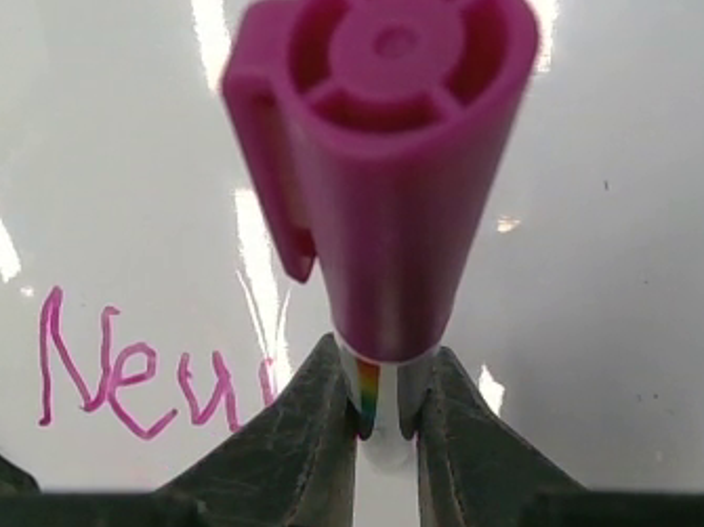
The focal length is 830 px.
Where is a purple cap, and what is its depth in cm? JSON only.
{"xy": [373, 87], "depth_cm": 4.5}
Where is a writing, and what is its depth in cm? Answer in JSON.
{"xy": [127, 368], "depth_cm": 21.6}
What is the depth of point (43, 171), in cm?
21.5
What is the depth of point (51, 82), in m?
0.21
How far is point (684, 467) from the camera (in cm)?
16.8
